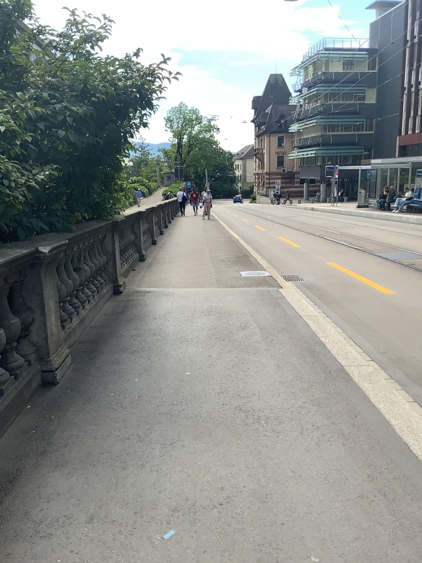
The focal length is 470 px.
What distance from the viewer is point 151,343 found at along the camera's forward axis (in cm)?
443

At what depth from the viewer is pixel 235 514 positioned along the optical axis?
213cm

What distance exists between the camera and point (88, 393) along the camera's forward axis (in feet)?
11.0

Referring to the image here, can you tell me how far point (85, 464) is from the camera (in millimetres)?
2504

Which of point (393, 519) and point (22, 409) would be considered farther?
point (22, 409)

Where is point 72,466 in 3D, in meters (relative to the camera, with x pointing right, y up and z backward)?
(-0.73, -1.01, -2.48)

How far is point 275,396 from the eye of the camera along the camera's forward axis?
3377 mm

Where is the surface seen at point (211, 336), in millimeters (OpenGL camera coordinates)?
(9, -601, -4613)

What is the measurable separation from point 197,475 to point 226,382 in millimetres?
1189

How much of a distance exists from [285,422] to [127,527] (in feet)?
4.24

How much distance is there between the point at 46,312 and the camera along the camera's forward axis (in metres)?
3.43

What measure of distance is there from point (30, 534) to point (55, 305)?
187 centimetres

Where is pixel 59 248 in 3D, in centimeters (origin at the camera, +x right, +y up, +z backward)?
(-116, 21, -360)

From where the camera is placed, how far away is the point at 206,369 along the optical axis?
12.6 feet

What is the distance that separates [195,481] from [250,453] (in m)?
0.41

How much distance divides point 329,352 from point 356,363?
0.29 metres

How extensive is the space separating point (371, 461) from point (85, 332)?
10.1 feet

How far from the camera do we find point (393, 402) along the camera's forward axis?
330cm

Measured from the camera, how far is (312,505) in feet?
7.23
